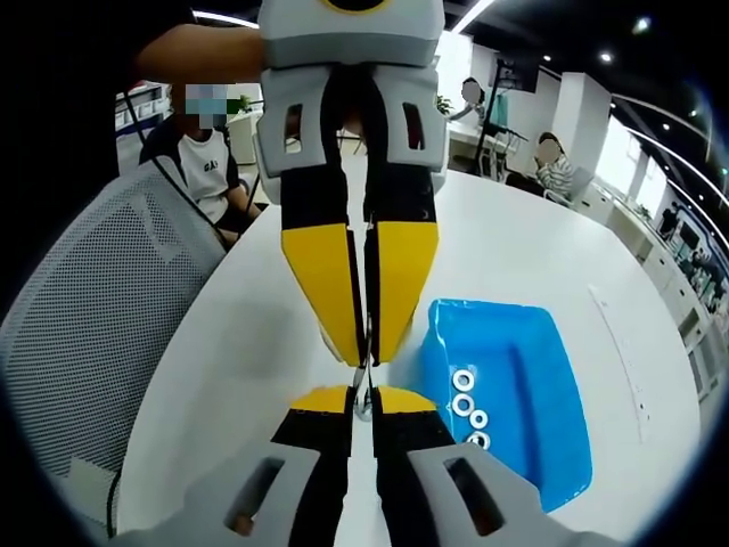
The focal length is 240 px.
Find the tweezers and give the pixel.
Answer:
(362, 375)

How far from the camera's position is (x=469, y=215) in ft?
1.335

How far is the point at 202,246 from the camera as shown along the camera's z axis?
24.4 cm

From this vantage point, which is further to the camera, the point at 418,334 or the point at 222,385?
the point at 418,334

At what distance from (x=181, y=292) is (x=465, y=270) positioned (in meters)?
0.344

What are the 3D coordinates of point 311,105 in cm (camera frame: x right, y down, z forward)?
(-2.2, -6.9, 7.6)

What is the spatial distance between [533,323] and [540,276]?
169 mm

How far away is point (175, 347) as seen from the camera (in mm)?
168

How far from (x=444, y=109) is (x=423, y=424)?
3.180 m

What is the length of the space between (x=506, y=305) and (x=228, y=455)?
0.245 m

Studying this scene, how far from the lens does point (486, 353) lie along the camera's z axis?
0.646 feet

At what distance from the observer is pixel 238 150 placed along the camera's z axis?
8.602 ft

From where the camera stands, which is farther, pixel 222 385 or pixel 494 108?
pixel 494 108

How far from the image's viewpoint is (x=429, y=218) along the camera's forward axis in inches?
2.97

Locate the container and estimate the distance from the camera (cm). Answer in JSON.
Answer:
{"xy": [535, 375], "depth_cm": 16.4}

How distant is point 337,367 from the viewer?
18.3cm

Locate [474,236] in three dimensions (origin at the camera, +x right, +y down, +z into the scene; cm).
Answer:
(17.2, -6.6, 35.4)

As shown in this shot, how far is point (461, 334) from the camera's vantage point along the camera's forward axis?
193mm

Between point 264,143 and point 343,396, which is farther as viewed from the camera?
point 343,396
